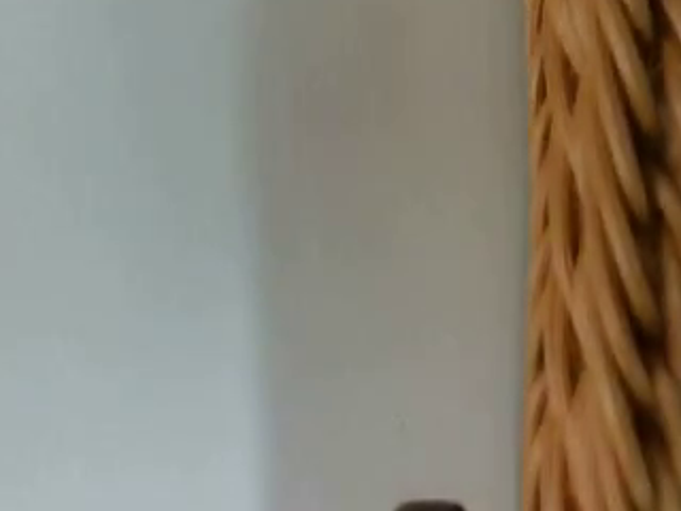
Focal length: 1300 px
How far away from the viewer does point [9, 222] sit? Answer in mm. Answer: 195
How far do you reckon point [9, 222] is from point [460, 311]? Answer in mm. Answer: 74
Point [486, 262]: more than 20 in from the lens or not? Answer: no
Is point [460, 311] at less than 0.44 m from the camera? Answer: yes
